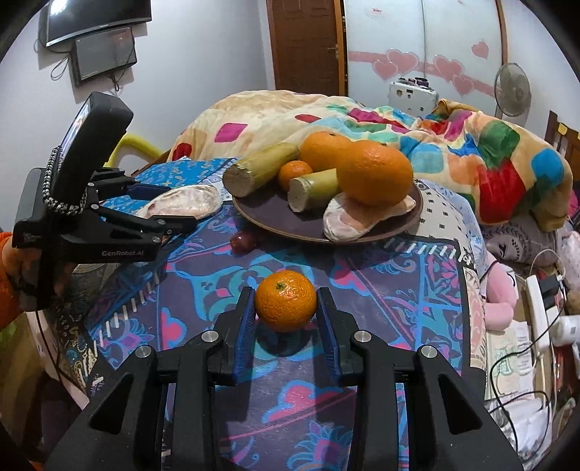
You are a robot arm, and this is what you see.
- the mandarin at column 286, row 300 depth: 4.1 inches
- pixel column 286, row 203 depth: 8.7 inches
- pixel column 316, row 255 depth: 6.7 inches
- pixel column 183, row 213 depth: 8.4 inches
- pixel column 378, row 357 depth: 2.4 inches
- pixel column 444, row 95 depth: 47.3 inches
